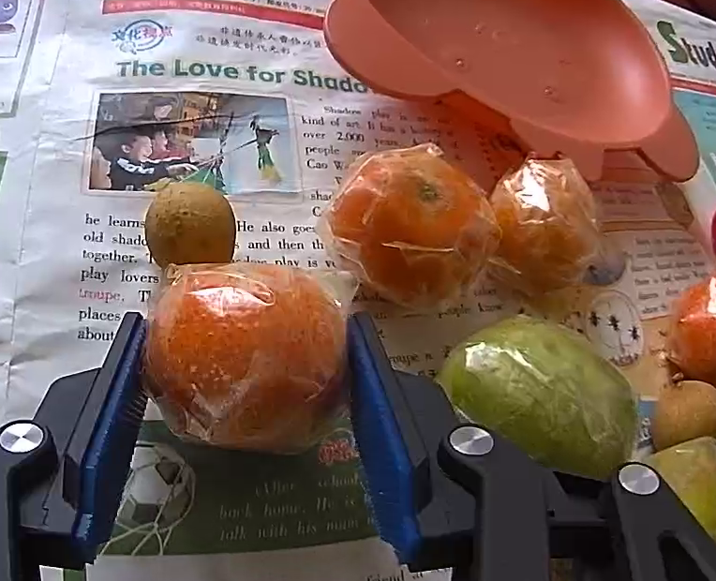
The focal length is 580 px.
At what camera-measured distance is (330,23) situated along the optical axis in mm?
161

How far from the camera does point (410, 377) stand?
0.335 ft

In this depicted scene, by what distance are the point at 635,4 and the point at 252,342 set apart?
1.038ft

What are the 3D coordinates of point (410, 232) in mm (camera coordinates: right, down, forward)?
(12, -13, 134)

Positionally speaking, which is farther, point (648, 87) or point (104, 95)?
point (648, 87)

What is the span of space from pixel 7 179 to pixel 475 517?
0.140 metres

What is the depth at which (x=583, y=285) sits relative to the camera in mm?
185

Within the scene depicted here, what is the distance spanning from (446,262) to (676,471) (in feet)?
0.273

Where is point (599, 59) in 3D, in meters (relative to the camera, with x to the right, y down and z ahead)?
(0.117, -0.100, 0.237)

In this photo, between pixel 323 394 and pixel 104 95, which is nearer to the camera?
pixel 323 394

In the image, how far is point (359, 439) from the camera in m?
0.104

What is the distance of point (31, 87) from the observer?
0.148m

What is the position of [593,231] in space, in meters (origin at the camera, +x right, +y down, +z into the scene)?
(0.067, -0.014, 0.154)

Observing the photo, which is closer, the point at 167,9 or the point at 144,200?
the point at 144,200

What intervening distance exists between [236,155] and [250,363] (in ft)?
0.278

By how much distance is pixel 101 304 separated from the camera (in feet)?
0.431

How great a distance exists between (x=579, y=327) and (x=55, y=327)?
153 millimetres

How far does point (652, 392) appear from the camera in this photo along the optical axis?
17.8 centimetres

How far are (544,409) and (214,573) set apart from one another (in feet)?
0.259

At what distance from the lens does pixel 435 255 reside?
134mm

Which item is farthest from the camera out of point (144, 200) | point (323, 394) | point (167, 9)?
point (167, 9)

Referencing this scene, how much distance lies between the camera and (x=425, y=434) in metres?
0.089

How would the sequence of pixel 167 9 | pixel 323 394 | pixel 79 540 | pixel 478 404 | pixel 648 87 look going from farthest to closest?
1. pixel 648 87
2. pixel 167 9
3. pixel 478 404
4. pixel 323 394
5. pixel 79 540
